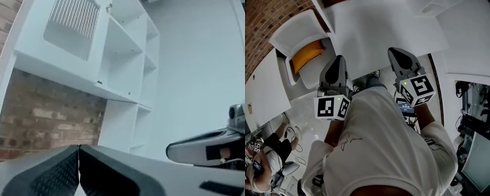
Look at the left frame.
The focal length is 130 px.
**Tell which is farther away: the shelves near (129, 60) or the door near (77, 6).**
That would be the shelves.

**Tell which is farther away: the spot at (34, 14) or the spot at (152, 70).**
That would be the spot at (152, 70).

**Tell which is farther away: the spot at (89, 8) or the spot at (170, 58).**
That would be the spot at (170, 58).

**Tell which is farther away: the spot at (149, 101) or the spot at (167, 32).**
That would be the spot at (167, 32).

